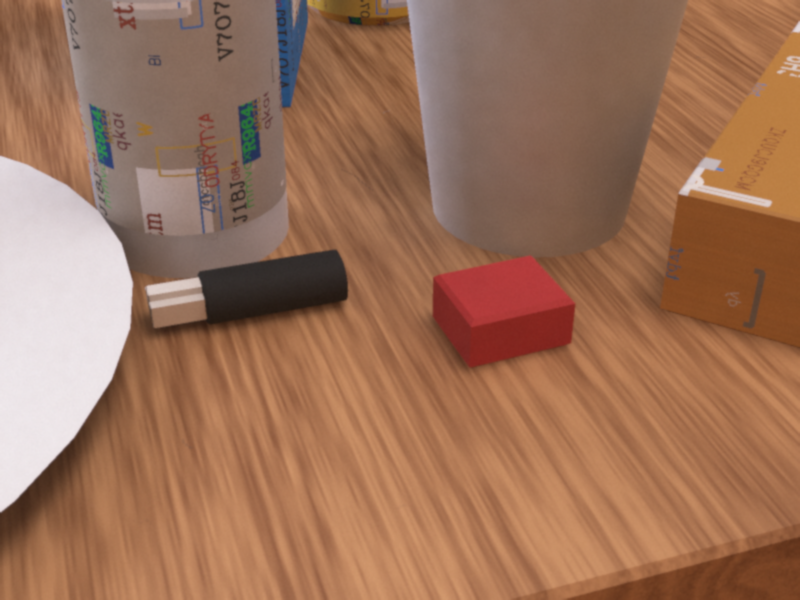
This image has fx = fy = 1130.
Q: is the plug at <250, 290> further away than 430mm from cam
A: No
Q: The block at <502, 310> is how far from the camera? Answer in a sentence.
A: The depth is 298mm.
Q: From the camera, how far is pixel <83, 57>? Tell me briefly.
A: 311mm from the camera.
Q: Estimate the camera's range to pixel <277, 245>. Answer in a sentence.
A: That's 355mm.
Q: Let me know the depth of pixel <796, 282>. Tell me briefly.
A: Roughly 301mm from the viewpoint.
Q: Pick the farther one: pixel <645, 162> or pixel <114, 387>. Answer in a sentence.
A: Pixel <645, 162> is the farther one.
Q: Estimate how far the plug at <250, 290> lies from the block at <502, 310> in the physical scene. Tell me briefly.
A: About 71mm, straight-line.
